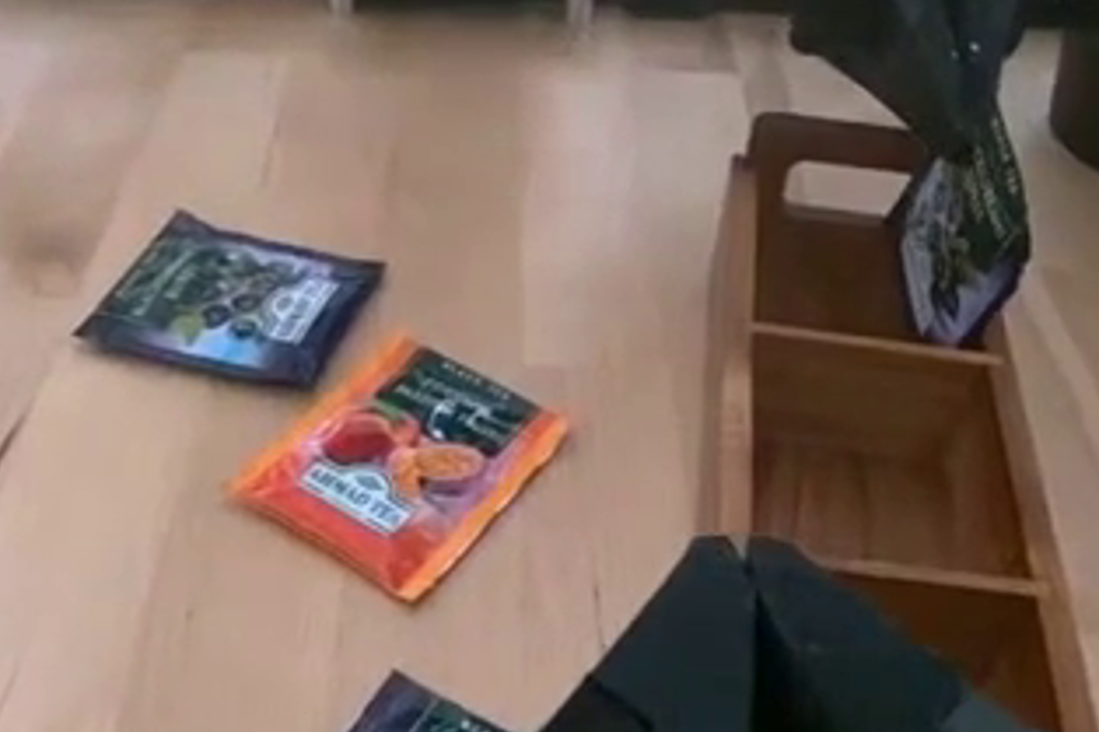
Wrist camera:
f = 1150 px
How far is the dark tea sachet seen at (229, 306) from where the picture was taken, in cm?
36 cm
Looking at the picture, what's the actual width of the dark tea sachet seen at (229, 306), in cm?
8 cm
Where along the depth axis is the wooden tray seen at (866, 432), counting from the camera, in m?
0.33 m
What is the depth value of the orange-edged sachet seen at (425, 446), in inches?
13 in
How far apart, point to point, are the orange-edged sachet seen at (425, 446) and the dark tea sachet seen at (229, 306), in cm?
9 cm
